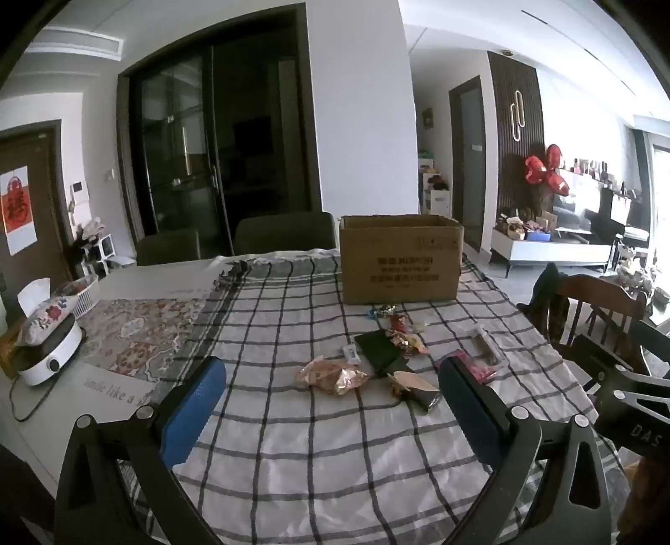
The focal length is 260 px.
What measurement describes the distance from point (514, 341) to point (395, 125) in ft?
4.482

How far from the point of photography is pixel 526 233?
1.813 m

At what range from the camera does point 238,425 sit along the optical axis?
267 millimetres

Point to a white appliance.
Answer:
(50, 356)

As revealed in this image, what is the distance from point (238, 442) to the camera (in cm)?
24.6

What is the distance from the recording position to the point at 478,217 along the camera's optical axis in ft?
8.744

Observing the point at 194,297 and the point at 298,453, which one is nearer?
the point at 298,453

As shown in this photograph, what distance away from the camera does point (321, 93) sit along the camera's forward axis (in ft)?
3.853

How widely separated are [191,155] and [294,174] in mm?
768

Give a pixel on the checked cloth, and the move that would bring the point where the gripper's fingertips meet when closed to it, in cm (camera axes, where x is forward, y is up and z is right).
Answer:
(293,440), offset (11.9, -14.0, -4.3)

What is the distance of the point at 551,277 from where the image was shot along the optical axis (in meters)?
0.427

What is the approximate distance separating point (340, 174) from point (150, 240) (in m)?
1.070

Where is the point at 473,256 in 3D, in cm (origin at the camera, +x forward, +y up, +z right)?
(253.6, 31.9, 156.6)

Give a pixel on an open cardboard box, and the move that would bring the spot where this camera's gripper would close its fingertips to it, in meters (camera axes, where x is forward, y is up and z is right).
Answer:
(400, 260), offset (0.317, 0.079, 0.122)

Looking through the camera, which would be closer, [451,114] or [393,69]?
[393,69]

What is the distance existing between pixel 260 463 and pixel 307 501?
0.068m

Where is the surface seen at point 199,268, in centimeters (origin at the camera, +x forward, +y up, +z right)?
(77.2, 5.4, -44.0)

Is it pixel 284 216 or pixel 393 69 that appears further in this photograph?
pixel 393 69

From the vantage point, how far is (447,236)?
42.0 cm

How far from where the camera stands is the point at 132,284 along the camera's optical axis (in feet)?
2.336
